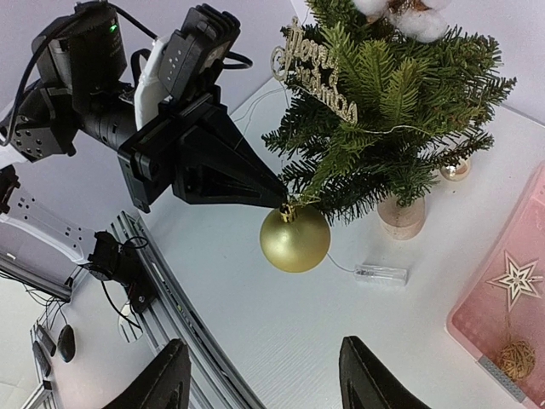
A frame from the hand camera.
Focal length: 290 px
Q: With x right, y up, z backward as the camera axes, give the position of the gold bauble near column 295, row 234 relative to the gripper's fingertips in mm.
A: [22, 31, -118]
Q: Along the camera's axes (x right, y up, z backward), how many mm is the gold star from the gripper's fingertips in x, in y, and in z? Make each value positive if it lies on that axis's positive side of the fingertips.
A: [358, -56, -209]
